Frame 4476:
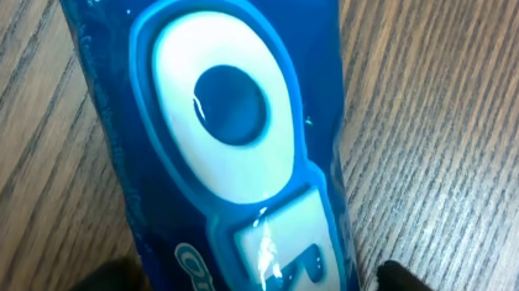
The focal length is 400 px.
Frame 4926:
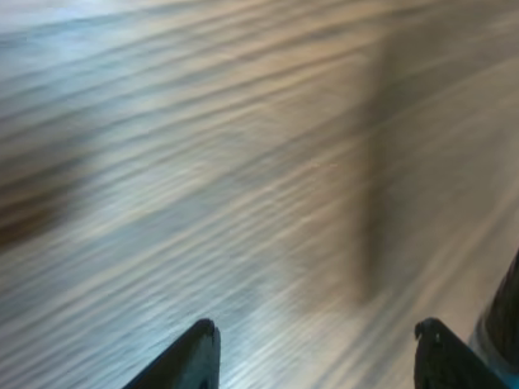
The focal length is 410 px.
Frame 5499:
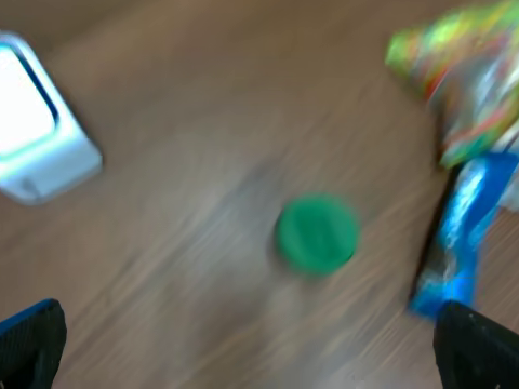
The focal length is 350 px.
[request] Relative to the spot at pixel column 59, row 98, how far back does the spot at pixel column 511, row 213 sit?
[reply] 7.8 centimeters
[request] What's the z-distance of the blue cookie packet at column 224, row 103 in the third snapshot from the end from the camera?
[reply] 5.8 centimeters
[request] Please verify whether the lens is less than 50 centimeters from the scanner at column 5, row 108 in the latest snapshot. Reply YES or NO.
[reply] YES
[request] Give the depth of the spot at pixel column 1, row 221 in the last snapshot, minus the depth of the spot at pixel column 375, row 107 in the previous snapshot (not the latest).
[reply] 16.8 centimeters
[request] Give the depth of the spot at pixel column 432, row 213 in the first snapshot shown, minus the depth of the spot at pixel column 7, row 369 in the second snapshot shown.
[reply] -2.1 centimeters
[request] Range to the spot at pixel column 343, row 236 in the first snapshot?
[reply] 6.9 centimeters
